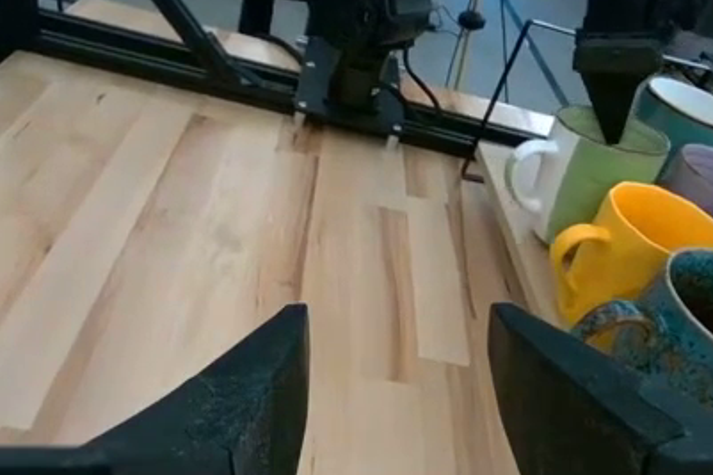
Measured from the fingertips, the green mug near (559, 189) is 384 millimetres away.
Measured from the fingertips, the handle near (536, 148) is 405 millimetres away.
